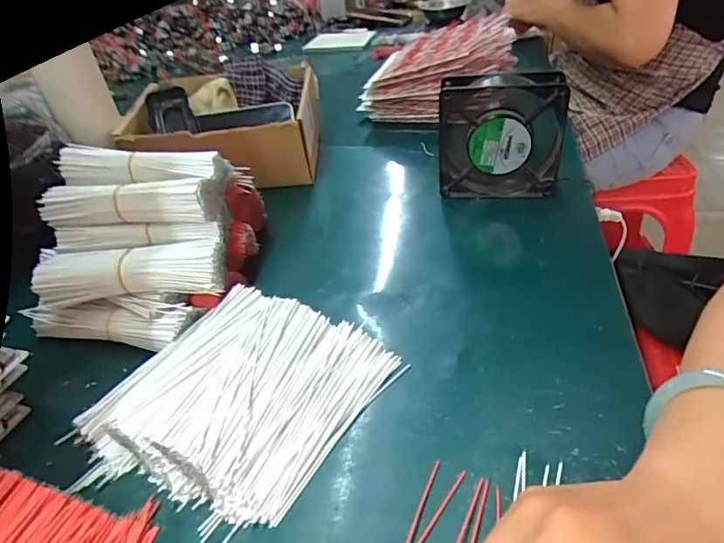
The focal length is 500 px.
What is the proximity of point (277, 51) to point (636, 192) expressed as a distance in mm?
869

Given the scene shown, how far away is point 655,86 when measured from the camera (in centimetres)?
87.8

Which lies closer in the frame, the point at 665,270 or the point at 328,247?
the point at 328,247

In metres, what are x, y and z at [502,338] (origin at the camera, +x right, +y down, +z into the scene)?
(0.107, 0.051, 0.378)

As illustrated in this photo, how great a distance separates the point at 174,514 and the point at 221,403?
68mm

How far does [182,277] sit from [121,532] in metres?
0.184

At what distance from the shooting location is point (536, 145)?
49.2cm

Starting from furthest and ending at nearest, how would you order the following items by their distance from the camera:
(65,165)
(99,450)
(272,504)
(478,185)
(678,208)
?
(678,208) > (478,185) > (65,165) > (99,450) > (272,504)

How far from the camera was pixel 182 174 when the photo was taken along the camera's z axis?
432 millimetres

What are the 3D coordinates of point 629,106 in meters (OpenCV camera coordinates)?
(0.482, -0.298, 0.900)

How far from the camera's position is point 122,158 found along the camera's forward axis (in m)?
0.443

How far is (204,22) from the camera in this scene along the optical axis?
127.7 centimetres

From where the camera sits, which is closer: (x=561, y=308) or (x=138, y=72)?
(x=561, y=308)

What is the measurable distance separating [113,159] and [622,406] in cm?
44.6

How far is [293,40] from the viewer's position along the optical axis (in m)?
1.263

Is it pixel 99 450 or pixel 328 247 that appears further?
pixel 328 247

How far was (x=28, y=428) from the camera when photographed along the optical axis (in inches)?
14.54

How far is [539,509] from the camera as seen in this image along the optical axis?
0.615ft

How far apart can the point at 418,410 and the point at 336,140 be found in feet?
1.525

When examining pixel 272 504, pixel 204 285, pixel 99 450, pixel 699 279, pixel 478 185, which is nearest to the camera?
pixel 272 504

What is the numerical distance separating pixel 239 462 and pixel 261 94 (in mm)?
502

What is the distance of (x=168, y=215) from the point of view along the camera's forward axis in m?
0.415

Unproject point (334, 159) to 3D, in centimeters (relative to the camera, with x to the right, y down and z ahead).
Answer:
(-3.6, -14.8, 65.7)
